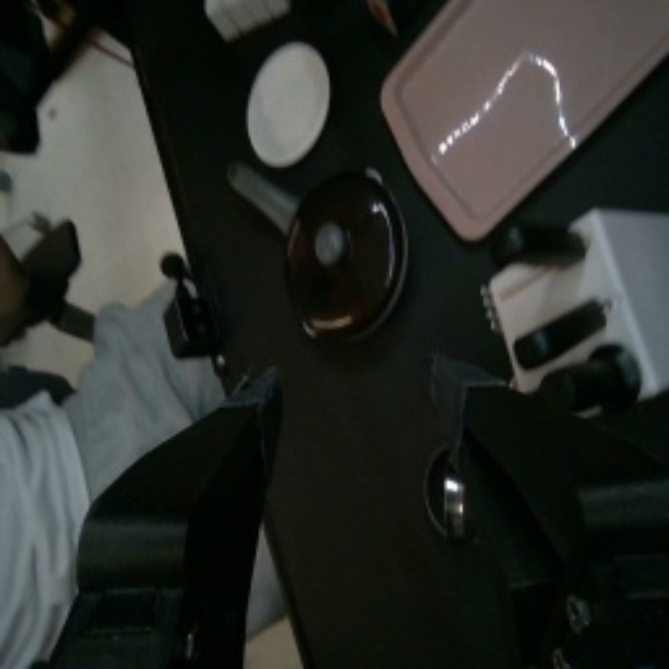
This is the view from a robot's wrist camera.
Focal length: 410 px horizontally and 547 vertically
Prompt: Locate a dark lidded pan and estimate the distance from the camera (inches). Return JSON.
Response: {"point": [348, 254], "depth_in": 13.9}

Prompt: the depth at the spot at pixel (x=547, y=150)? [inches] Return JSON.
Response: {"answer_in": 13.2}

